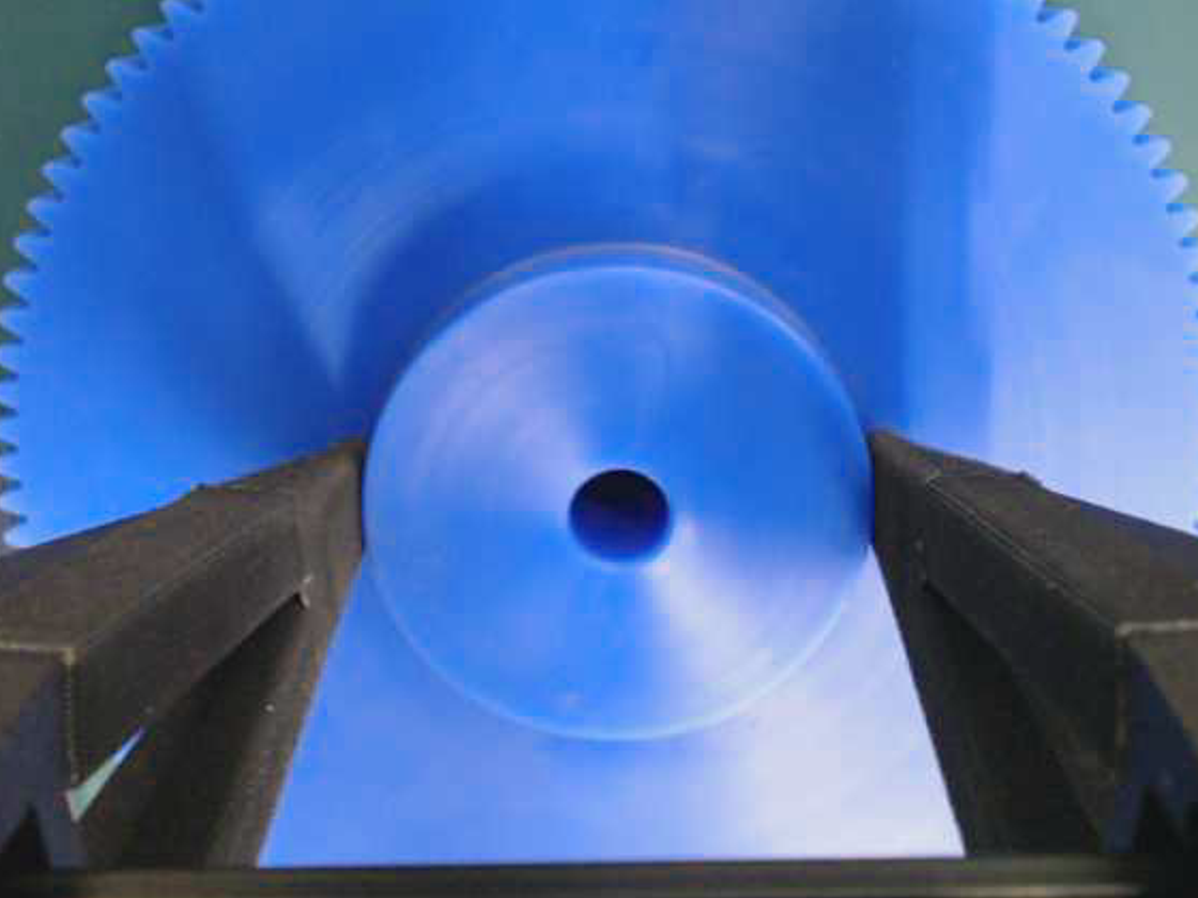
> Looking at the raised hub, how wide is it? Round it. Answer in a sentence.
The real-world width of the raised hub is close to 6 centimetres.
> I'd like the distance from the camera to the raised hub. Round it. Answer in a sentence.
Along the camera's viewing axis, the raised hub is 17 centimetres out.
